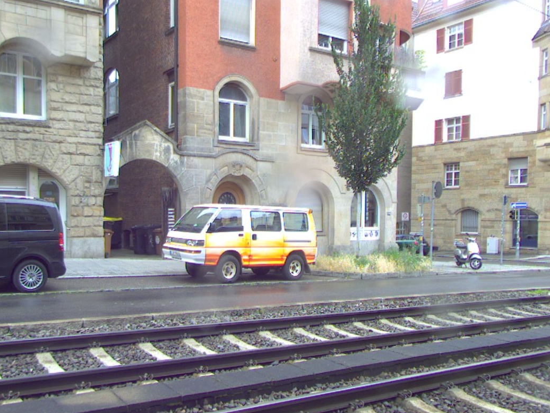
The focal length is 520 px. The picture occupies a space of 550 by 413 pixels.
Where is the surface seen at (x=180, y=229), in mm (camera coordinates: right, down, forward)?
(-2409, 554, 13077)

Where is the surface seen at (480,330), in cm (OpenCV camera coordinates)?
(283, 168, 777)

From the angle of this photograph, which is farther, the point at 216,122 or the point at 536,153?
the point at 536,153

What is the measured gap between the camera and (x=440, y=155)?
41.5 m

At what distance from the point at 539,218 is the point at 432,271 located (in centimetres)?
2183

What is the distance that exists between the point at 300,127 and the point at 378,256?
9183 millimetres

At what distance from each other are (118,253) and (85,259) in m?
2.54

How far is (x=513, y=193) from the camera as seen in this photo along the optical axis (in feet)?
123

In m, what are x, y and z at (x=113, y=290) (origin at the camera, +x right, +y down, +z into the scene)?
(-3.32, 1.65, 10.35)

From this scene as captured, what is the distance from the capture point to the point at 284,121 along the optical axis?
2055cm

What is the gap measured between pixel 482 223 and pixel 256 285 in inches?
1165

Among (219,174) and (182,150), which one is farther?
(219,174)

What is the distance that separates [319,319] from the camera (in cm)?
854

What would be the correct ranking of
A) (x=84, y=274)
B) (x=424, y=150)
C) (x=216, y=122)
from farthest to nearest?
(x=424, y=150), (x=216, y=122), (x=84, y=274)

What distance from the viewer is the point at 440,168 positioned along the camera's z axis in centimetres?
4172

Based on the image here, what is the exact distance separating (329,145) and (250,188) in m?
3.48

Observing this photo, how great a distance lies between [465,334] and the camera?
744 centimetres

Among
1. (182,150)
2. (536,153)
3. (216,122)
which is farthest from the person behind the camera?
(536,153)

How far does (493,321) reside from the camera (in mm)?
9043

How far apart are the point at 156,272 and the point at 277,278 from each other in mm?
3250

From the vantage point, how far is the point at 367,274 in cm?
1618

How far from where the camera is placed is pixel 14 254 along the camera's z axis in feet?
31.9
